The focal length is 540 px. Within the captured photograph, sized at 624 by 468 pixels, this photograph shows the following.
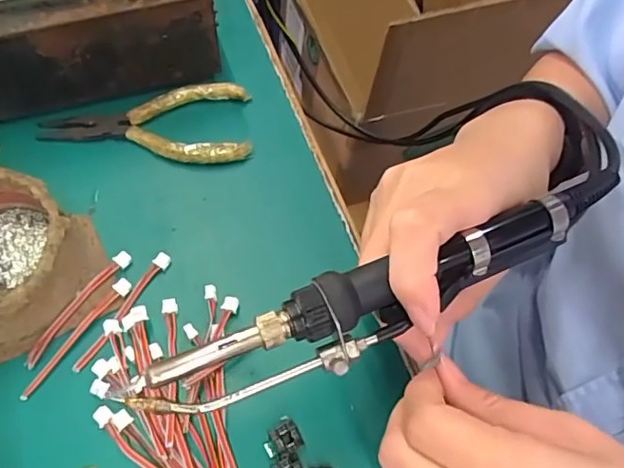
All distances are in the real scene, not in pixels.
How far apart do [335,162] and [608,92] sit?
52.7cm

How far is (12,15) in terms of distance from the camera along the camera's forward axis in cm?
28.4

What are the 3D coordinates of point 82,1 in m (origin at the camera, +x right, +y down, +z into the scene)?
(-0.127, -0.129, 0.294)

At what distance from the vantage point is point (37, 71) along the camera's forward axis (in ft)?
1.011

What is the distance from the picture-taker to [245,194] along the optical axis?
0.334m

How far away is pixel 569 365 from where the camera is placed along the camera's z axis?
0.975ft

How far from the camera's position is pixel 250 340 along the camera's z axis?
0.192 metres

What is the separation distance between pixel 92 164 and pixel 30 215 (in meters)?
0.048

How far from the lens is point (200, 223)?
0.320m

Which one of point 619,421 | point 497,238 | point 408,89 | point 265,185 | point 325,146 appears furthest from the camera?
point 325,146

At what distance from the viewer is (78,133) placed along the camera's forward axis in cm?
33.4

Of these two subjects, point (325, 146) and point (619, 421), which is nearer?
point (619, 421)

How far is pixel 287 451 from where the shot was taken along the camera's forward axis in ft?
0.855

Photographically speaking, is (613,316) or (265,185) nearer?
(613,316)

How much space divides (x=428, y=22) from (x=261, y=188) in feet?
1.159

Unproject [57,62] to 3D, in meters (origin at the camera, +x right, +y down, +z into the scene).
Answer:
(-0.147, -0.100, 0.307)

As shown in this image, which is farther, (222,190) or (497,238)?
(222,190)

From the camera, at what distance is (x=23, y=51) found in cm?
29.3

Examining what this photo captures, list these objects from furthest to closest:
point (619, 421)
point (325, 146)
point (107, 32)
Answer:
point (325, 146) > point (107, 32) > point (619, 421)

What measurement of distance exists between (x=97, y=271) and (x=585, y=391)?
10.49 inches

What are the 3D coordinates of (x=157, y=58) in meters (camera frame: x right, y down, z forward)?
(-0.096, -0.109, 0.332)

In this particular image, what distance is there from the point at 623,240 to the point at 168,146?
248mm
